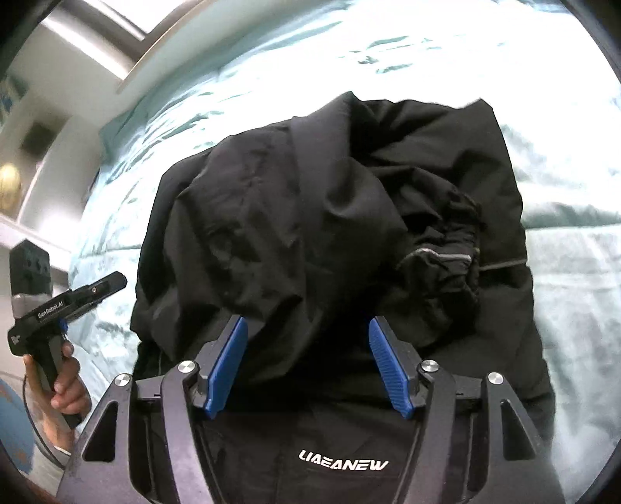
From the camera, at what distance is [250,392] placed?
178mm

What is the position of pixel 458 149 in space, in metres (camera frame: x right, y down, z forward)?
(0.126, -0.092, 0.156)

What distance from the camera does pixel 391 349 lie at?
0.268ft

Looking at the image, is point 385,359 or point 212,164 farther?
point 212,164

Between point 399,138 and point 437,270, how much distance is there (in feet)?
0.43

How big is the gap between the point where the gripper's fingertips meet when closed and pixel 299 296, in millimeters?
44

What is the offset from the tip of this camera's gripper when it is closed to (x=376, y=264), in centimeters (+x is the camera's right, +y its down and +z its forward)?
(4.1, -3.3, 1.8)

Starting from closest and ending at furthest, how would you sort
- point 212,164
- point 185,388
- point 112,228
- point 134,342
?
point 185,388 → point 212,164 → point 134,342 → point 112,228

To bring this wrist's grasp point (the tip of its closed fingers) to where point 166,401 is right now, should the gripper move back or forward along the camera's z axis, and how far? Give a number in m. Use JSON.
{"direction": "back", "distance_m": 0.078}

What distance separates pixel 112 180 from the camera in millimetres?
568

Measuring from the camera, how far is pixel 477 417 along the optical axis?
0.170 feet

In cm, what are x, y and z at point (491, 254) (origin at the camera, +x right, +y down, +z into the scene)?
(12.3, -0.3, 12.6)

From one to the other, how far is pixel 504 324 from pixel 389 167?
14.6 cm

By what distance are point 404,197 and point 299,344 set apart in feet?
0.44

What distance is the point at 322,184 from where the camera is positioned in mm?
149

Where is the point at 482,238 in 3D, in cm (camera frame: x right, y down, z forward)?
(12.0, -1.5, 13.3)

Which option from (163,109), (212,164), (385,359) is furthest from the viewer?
(163,109)

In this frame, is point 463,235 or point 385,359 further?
point 463,235

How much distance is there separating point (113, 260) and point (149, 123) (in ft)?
1.52

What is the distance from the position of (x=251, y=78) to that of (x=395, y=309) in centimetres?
52.1

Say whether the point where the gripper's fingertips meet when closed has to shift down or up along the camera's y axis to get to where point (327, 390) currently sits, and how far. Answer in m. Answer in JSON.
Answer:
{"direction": "down", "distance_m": 0.057}

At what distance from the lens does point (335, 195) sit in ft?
0.48

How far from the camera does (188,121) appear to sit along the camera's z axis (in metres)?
0.42

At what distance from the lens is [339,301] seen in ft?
0.50

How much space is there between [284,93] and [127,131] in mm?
763

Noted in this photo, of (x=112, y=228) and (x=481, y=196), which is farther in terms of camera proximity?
(x=112, y=228)

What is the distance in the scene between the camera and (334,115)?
16.2 centimetres
